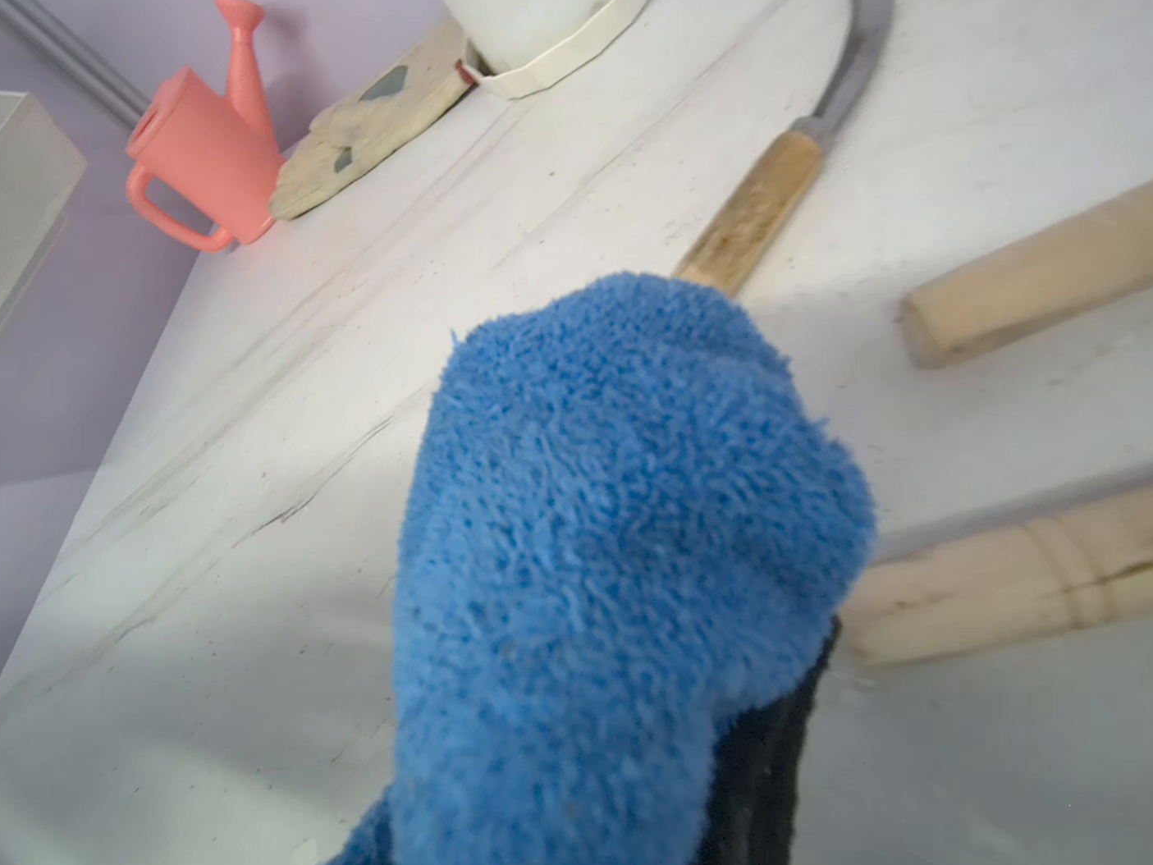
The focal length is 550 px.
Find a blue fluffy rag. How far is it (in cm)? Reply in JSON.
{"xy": [634, 546], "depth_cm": 6.0}
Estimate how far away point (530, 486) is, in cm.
6.5
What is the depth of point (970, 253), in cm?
17.4
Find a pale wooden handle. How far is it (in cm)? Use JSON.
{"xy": [968, 303], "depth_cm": 14.8}
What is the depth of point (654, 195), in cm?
26.5
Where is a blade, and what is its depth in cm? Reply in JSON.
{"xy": [853, 60], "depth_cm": 22.5}
